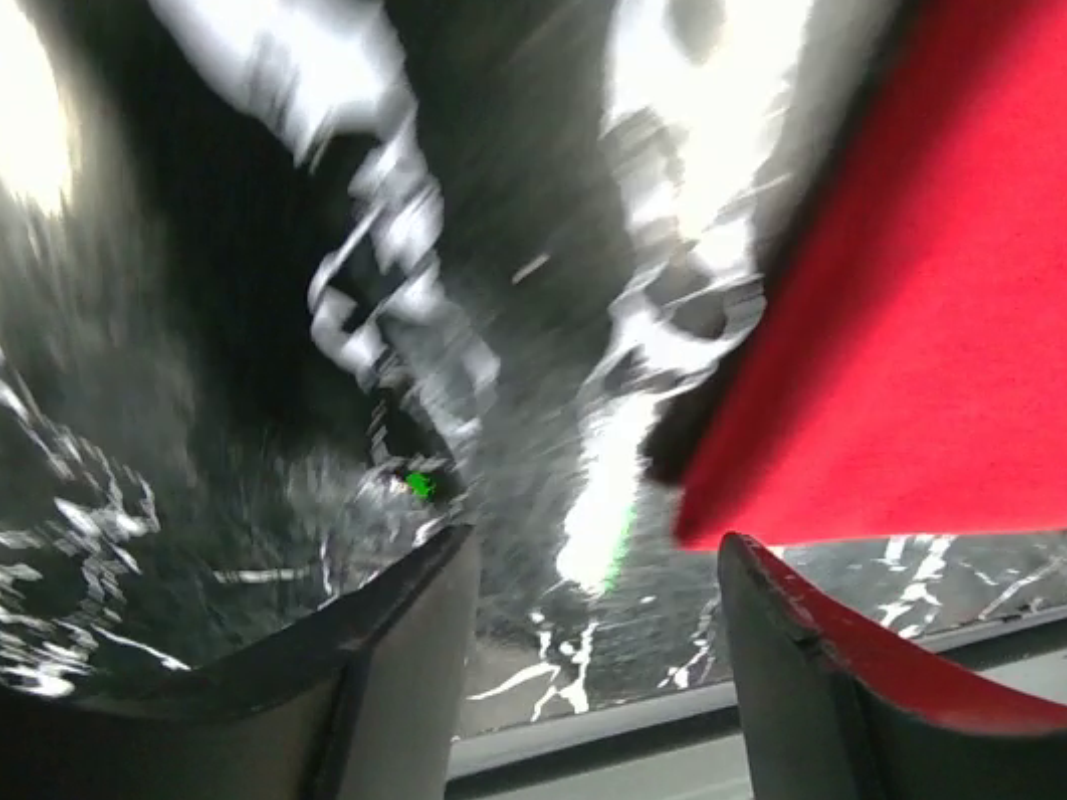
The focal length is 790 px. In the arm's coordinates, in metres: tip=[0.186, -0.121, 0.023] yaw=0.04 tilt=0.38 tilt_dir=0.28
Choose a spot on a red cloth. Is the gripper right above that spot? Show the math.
Red cloth: pixel (999, 346)
Going straight down, the gripper lands at: (573, 495)
Offset right in the picture ≈ 0.081 m
Offset up in the picture ≈ 0.029 m
Picture right, in the arm's axes = (cos(yaw), sin(yaw)) = (cos(0.04), sin(0.04)) = (0.999, 0.040)
Picture up, in the arm's axes = (-sin(yaw), cos(yaw)) = (-0.040, 0.999)
Move = offset right * picture right + offset up * picture up = 0.081 * (0.999, 0.040) + 0.029 * (-0.040, 0.999) = (0.080, 0.032) m
New position = tip + move = (0.186, -0.121) + (0.080, 0.032) = (0.266, -0.089) m
Distance to move = sqrt(0.080^2 + 0.032^2) = 0.086 m
Lined up (within 0.02 m)? 0.086 >= 0.02, so no
